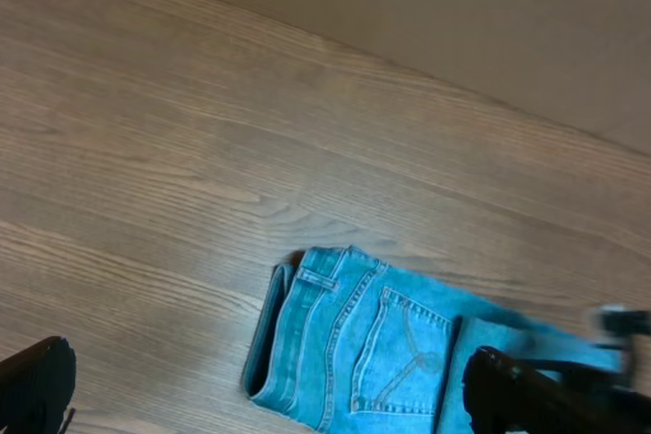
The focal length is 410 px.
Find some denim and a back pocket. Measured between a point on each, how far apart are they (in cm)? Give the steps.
Denim: at (370, 334), depth ≈ 48.6 cm
Back pocket: at (399, 368), depth ≈ 48.5 cm
Difference in the image plane ≈ 5.3 cm
Depth difference = 48.6 - 48.5 = 0.1 cm
Total distance = √(difference in the image plane² + depth difference²) = √(5.3² + 0.1²) = 5.3 cm
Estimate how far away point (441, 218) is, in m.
0.558
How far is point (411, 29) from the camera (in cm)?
52.7
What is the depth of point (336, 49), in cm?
59.1
